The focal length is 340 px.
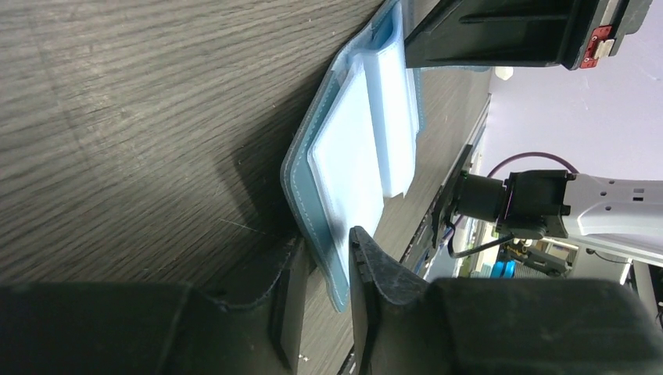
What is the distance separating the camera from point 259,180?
120mm

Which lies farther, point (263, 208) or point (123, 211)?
point (263, 208)

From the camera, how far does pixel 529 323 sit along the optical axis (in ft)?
0.104

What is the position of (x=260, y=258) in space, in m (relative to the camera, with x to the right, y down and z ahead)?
(-0.021, 0.020, 0.099)

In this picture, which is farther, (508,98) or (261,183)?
(508,98)

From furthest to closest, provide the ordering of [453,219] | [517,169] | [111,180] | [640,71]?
[517,169] → [640,71] → [453,219] → [111,180]

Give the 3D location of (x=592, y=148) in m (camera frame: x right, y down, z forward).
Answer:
(0.506, -0.081, 0.647)

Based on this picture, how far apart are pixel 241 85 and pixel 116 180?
4.5cm

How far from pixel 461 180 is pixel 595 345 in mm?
477

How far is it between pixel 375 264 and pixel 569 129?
2.393 ft

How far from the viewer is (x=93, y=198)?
0.238 feet

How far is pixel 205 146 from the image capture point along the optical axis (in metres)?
0.095

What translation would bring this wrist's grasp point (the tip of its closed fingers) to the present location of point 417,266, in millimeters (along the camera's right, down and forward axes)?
(105, 74, 252)

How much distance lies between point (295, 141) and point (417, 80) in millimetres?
136

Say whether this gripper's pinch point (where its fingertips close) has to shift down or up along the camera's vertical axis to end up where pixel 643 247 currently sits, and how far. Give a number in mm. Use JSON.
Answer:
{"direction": "down", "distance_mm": 87}

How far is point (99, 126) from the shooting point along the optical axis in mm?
70

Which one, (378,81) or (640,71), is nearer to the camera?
(378,81)

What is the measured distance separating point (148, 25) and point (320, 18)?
72 millimetres

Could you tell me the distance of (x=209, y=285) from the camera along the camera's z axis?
0.358ft

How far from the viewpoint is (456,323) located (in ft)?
0.105

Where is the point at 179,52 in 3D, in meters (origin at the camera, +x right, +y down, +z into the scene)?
(-0.037, -0.034, 0.082)

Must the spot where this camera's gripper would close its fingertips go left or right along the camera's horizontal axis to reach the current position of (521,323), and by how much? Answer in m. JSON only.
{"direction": "right", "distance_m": 0.020}

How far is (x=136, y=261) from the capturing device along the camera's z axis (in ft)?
0.278

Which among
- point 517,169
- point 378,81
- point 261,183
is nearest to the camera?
point 261,183

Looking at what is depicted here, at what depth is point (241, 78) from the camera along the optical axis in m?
0.102

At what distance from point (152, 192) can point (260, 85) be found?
4.8 cm

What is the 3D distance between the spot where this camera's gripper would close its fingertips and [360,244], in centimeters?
4.0
